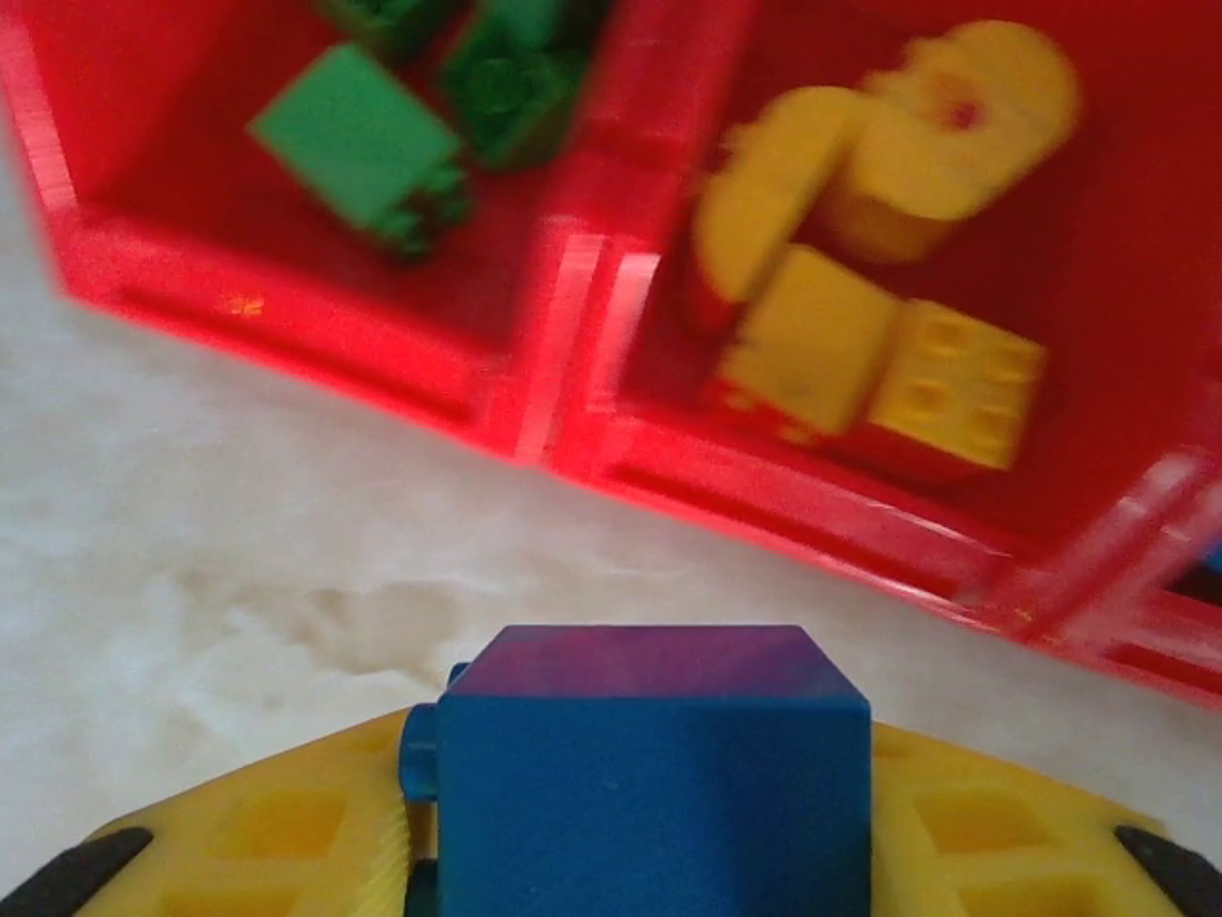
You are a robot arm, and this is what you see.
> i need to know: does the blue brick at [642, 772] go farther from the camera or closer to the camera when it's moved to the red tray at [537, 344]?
Farther
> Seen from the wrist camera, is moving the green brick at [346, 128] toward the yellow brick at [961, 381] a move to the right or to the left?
Right
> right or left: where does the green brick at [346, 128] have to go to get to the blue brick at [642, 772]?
Right
